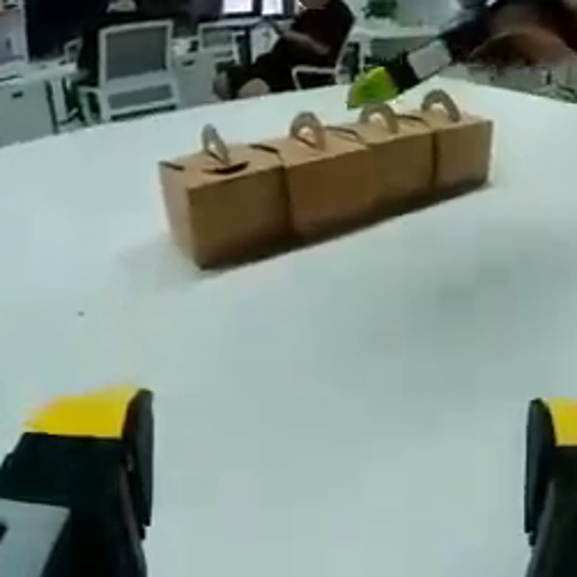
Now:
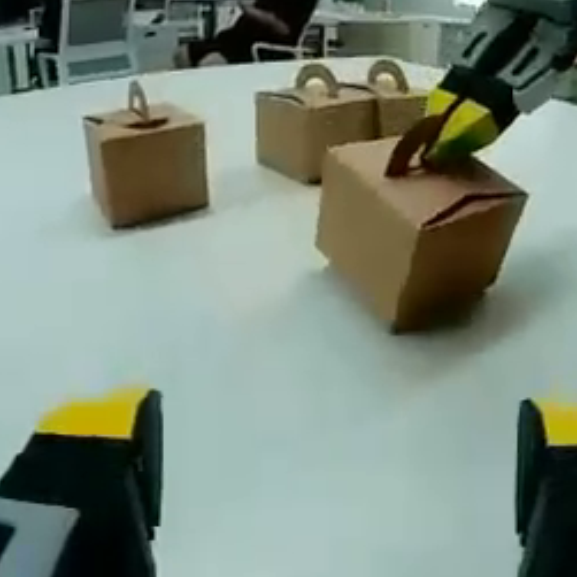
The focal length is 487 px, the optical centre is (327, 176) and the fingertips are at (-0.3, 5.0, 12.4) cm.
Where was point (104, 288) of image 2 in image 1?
[198, 329]
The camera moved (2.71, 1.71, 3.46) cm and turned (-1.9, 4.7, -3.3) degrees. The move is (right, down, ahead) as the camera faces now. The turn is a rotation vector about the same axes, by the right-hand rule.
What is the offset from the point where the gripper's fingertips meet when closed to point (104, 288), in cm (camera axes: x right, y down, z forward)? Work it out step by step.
Match in image 1: (198, 329)
Lens distortion: too large to triangulate
Depth ≈ 31.6 cm
Right of the camera ≈ -16.0 cm
Down from the camera ≈ 8.0 cm
From the fingertips = (right, down, depth) − fingertips = (-16.0, 8.0, 31.6) − (-0.3, 5.0, 12.4) = (-15.7, 3.0, 19.2) cm
Between the fingers? no
